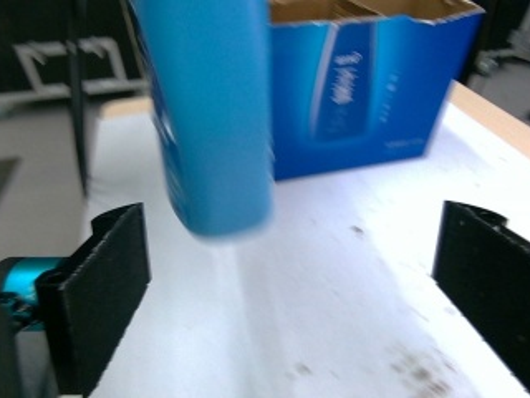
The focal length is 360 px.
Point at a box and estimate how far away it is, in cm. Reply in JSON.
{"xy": [368, 53], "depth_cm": 32.1}
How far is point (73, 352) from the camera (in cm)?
6.4
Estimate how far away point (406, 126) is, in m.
0.39
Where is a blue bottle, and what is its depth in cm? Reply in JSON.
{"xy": [206, 38], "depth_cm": 10.7}
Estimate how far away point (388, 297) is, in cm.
28.9
